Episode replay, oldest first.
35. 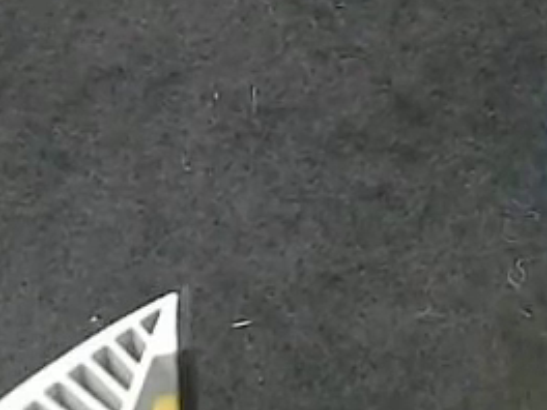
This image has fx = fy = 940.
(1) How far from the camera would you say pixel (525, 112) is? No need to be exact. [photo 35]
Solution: 19 centimetres
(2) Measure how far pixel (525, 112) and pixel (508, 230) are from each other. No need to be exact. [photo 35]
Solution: 3 centimetres
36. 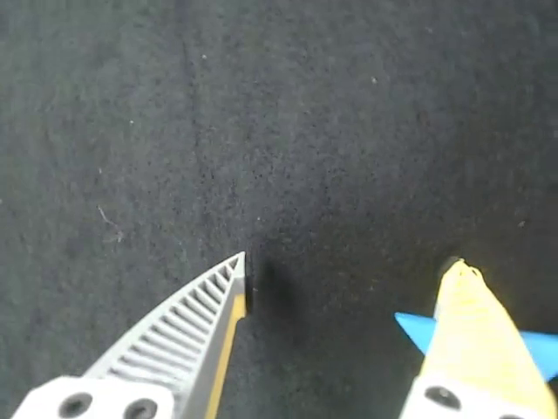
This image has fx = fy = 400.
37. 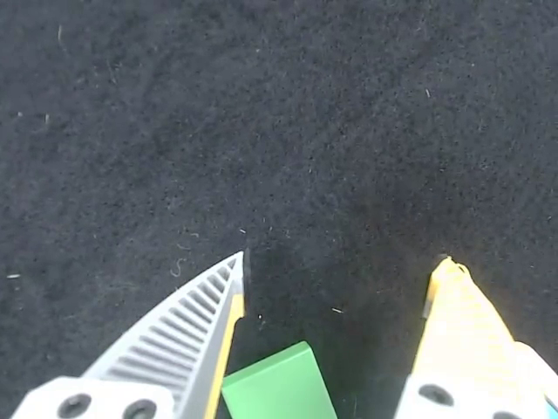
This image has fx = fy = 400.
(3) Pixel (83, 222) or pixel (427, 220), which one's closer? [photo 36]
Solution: Pixel (427, 220)
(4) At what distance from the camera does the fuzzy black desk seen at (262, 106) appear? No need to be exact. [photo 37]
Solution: 15 centimetres
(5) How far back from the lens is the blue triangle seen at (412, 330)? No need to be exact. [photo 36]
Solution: 11 centimetres
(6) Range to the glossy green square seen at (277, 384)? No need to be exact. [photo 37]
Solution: 14 centimetres
